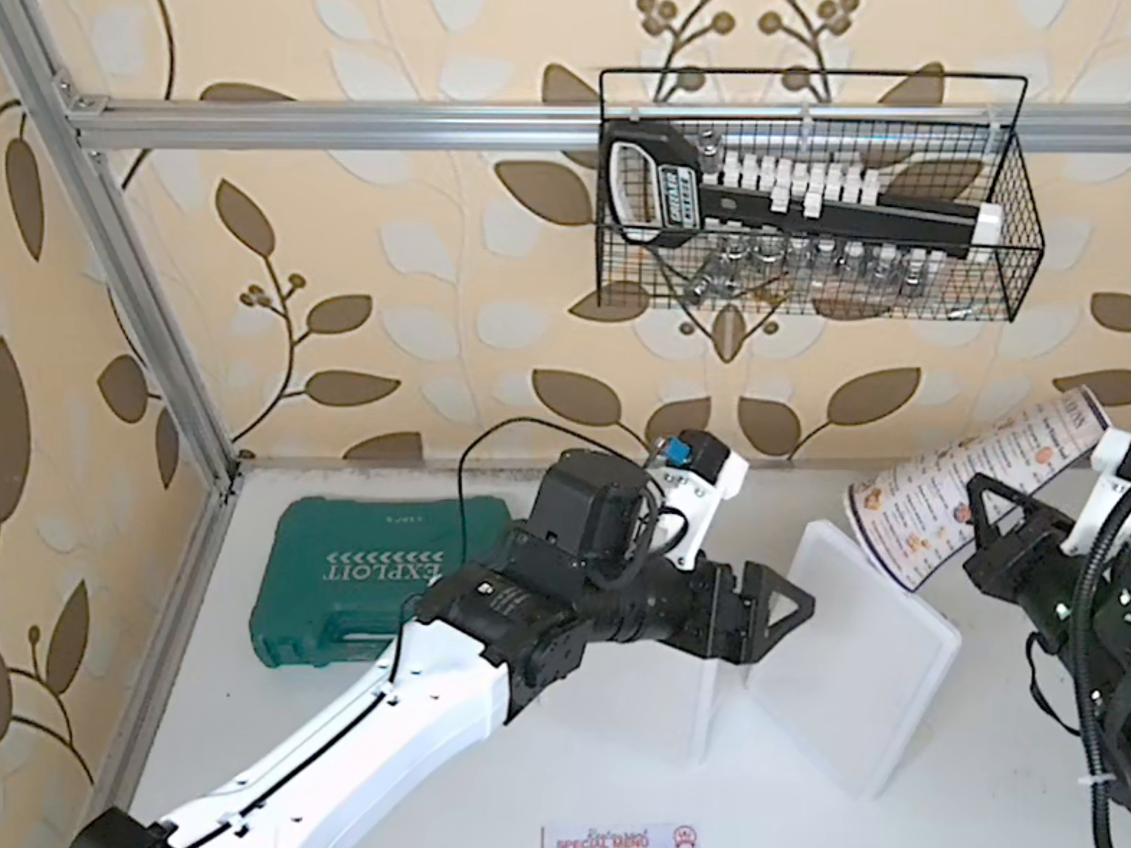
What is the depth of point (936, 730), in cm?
100.2
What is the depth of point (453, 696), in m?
0.540
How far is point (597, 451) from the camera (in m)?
0.647
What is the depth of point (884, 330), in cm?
111.6
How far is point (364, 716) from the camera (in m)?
0.517
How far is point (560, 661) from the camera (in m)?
0.603
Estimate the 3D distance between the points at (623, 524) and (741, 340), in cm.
55.1
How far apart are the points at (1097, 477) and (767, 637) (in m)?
0.245
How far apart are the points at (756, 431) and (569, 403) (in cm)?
21.8
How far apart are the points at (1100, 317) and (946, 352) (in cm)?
15.8
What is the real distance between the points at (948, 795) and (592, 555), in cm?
49.6
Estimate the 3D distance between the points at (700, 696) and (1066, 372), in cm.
57.7
